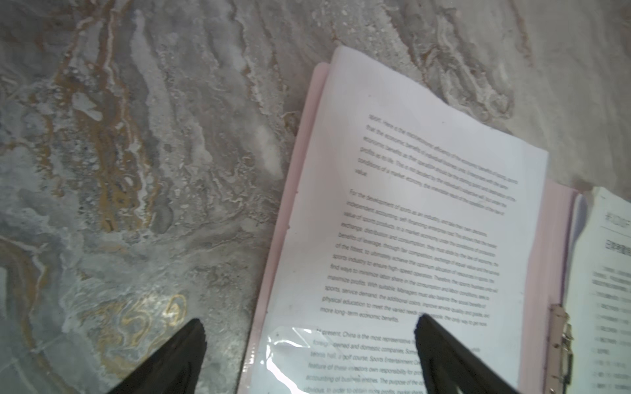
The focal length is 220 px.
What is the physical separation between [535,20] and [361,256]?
0.275m

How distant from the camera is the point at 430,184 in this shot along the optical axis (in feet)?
0.552

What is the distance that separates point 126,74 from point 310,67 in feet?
0.351

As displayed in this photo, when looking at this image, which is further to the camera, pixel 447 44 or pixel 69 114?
pixel 447 44

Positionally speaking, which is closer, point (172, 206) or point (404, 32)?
point (172, 206)

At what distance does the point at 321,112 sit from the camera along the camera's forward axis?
0.491ft

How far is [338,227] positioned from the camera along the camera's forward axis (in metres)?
0.149

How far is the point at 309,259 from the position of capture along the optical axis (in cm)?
14.1

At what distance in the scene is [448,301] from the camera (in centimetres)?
16.8

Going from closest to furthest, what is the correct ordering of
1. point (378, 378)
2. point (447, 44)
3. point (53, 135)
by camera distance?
point (53, 135), point (378, 378), point (447, 44)

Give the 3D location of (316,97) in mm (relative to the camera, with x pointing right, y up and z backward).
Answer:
(5, 67, -150)

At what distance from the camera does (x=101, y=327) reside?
0.114 m

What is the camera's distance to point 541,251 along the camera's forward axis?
0.643ft

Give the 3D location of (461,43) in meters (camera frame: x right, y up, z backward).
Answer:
(0.129, 0.126, -0.186)

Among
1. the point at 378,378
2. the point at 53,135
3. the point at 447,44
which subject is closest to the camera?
the point at 53,135

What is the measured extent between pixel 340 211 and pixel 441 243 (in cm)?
8.5

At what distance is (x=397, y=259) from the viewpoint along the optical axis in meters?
0.159

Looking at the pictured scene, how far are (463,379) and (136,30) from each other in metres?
0.208

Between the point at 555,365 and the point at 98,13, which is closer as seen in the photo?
the point at 98,13

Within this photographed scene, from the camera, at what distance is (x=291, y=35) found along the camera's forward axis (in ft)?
0.483

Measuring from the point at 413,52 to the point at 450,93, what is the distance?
0.043 m

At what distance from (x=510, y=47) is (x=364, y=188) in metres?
0.196

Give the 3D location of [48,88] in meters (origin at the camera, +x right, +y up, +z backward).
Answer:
(-0.133, 0.055, -0.112)
